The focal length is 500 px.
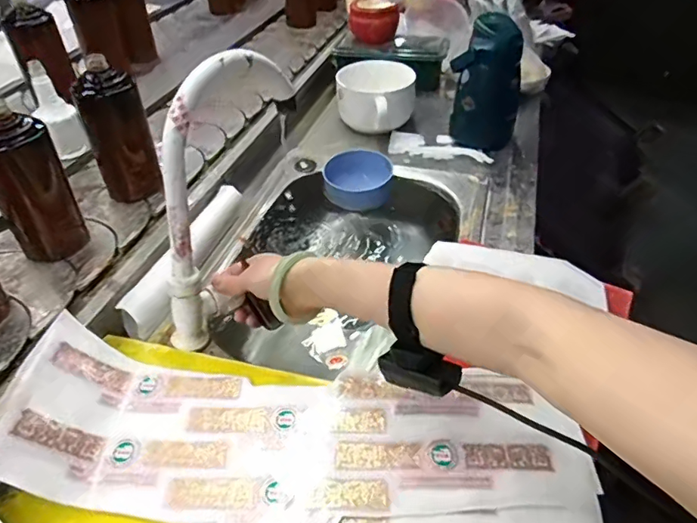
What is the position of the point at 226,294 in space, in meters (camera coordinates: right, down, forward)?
(-0.134, 0.036, 0.547)

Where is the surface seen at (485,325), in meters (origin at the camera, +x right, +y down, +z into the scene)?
(0.100, 0.047, 0.364)

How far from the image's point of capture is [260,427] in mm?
474

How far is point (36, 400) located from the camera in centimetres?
44.1

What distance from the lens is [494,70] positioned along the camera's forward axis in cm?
81.9

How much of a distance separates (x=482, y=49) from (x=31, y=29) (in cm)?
75.7

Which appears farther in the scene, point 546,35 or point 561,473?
point 546,35

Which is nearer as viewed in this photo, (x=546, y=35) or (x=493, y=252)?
(x=493, y=252)

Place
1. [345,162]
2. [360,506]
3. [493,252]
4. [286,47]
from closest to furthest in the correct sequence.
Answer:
[360,506]
[493,252]
[345,162]
[286,47]

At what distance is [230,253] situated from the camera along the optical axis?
69.3cm

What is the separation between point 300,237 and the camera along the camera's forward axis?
2.359 feet

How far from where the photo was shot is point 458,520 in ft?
1.333

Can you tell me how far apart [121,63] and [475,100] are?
73.7 cm

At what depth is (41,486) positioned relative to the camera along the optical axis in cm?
41.3

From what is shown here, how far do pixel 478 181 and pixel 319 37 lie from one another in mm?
703

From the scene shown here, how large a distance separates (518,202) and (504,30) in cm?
28.3

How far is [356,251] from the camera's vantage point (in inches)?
27.70

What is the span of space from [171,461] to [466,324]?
293 millimetres

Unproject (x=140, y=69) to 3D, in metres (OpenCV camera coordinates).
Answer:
(-0.457, -0.423, 1.095)

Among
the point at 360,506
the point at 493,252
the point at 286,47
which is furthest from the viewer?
the point at 286,47

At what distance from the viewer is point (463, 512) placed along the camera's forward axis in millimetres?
410

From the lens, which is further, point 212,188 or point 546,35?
point 546,35

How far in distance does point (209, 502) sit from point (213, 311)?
0.200m
